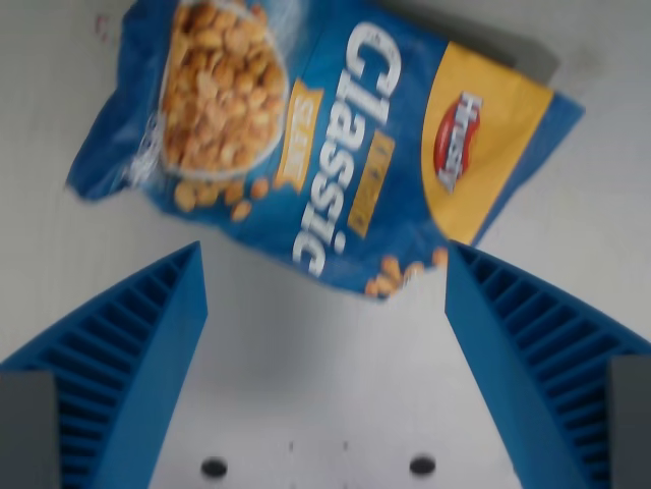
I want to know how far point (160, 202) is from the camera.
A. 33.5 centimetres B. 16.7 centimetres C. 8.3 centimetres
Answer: A
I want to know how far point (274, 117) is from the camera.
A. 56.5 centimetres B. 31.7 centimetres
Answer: B
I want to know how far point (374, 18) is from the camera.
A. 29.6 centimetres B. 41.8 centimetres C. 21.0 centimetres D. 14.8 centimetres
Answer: A
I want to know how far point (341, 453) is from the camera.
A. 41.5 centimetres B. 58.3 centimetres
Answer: A
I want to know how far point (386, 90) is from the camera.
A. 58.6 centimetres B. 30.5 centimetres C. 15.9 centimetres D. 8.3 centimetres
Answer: B
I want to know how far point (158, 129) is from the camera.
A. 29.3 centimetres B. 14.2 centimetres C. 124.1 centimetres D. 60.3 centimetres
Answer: A
